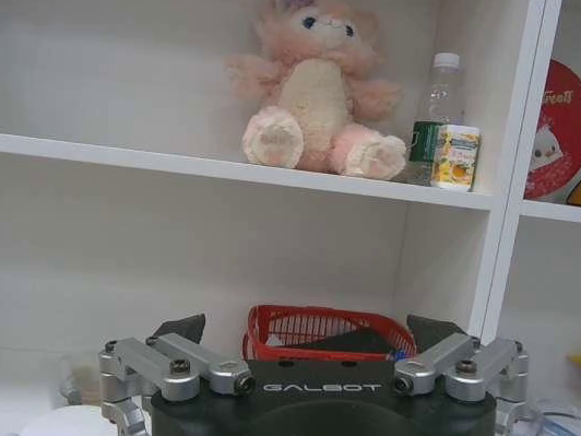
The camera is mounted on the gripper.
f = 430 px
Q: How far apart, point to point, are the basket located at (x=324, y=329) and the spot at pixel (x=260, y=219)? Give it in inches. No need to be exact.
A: It comes to 9 in.
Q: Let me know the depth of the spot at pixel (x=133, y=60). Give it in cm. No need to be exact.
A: Roughly 66 cm from the viewpoint.
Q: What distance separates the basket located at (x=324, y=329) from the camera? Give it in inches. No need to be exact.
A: 29 in or so.
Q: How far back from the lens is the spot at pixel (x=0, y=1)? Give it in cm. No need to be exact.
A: The camera is 62 cm from the spot at pixel (x=0, y=1).
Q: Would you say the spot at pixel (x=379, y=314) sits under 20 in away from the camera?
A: Nope
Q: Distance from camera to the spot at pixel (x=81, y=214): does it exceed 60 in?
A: Nope
